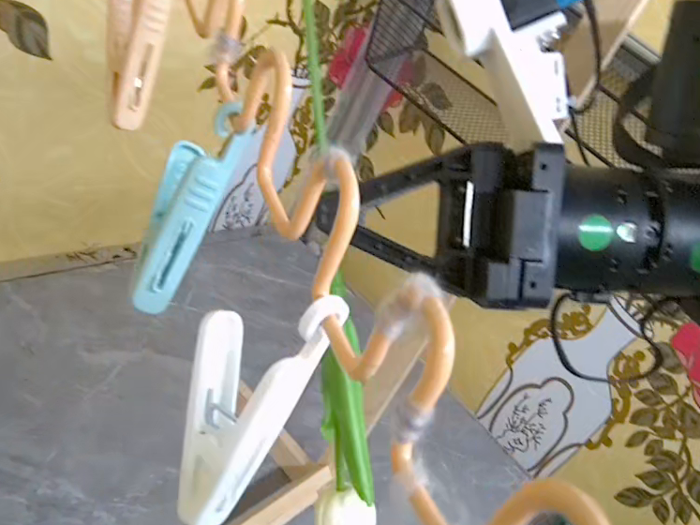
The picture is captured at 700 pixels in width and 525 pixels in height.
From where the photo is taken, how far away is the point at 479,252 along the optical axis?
25.8 centimetres

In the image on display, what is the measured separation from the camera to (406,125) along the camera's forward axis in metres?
0.84

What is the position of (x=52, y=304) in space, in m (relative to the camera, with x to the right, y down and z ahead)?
(-0.272, 0.039, 0.590)

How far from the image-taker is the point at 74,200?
644 mm

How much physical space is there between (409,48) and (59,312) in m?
0.50

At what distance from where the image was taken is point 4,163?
1.860 ft

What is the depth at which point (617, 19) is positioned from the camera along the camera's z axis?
13.64 inches

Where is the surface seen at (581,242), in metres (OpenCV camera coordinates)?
(0.095, -0.007, 0.253)

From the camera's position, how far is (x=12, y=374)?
0.51m

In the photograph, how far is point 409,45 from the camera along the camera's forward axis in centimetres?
80.6

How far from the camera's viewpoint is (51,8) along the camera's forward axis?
521 mm

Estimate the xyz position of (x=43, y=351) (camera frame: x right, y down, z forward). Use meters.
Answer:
(-0.260, 0.073, 0.544)

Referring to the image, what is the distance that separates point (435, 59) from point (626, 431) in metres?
0.48

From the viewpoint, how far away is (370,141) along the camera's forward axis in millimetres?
877
